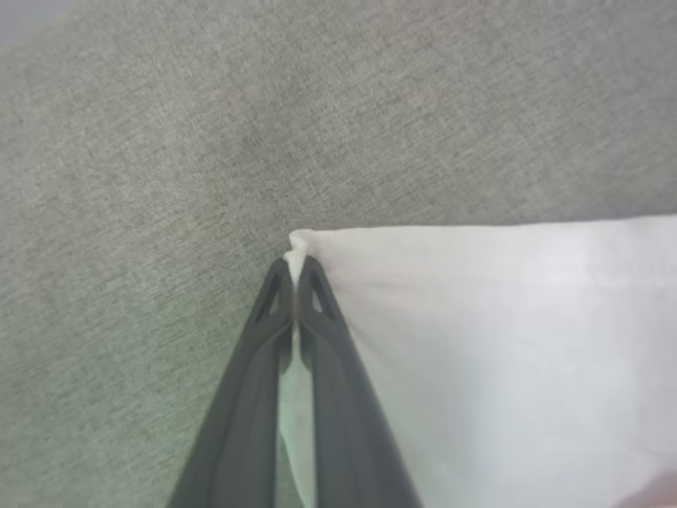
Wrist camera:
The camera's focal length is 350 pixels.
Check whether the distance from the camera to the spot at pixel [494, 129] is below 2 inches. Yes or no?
no
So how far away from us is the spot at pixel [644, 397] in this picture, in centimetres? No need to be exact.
The depth is 10 centimetres.
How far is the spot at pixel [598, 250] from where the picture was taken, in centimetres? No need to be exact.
It's about 11 centimetres away.
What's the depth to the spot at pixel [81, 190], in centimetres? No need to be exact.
Roughly 11 centimetres from the viewpoint.
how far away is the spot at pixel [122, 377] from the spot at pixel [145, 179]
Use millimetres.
~64 millimetres
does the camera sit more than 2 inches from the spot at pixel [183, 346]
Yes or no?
yes
